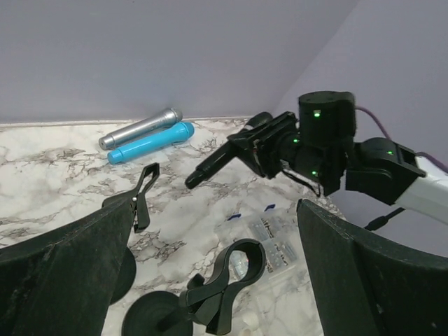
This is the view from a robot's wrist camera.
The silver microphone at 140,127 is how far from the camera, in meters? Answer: About 0.628 meters
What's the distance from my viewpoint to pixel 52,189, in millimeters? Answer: About 475 millimeters
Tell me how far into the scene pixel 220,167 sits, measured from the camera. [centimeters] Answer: About 49.2 centimeters
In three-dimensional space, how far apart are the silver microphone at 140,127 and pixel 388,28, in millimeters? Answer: About 709 millimeters
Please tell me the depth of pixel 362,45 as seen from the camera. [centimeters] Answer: About 79.2 centimeters
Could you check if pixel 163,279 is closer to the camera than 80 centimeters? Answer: Yes
